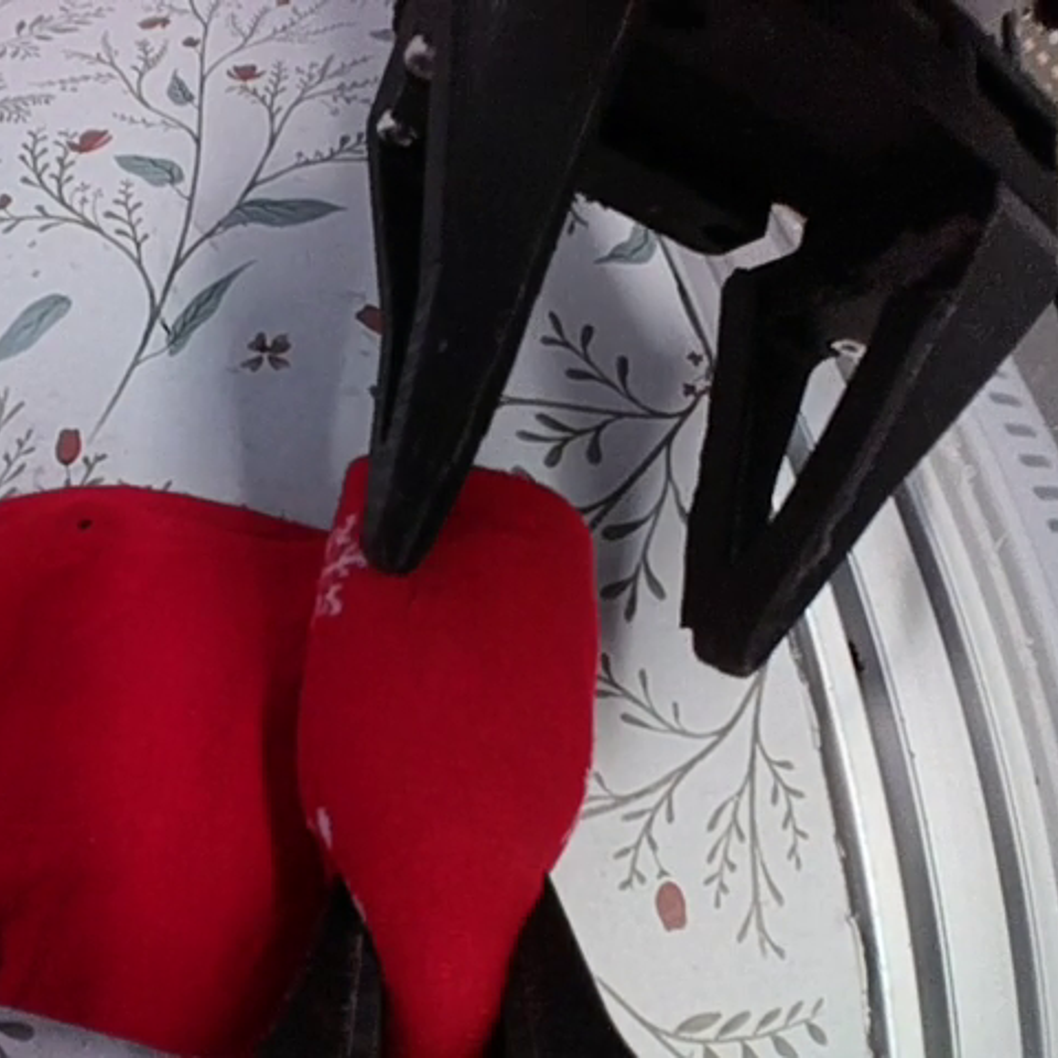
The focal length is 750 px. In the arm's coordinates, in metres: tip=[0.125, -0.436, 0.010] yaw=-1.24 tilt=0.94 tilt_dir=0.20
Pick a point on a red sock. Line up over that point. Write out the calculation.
Red sock: at (450, 673)
Where the gripper would land: (443, 898)
Offset right in the image ≈ -0.003 m
Offset up in the image ≈ 0.026 m
Image right, in the arm's axes = (cos(yaw), sin(yaw)) = (cos(-1.24), sin(-1.24)) = (0.325, -0.946)
Image up, in the arm's axes = (-sin(yaw), cos(yaw)) = (0.946, 0.325)
Move = offset right × image right + offset up × image up = -0.003 × (0.325, -0.946) + 0.026 × (0.946, 0.325) = (0.024, 0.011) m
Target = tip + move = (0.125, -0.436) + (0.024, 0.011) = (0.149, -0.425) m
Distance to move = √(0.024² + 0.011²) = 0.026 m
Lined up before the move (within 0.02 m)? 0.026 ≥ 0.02, so no
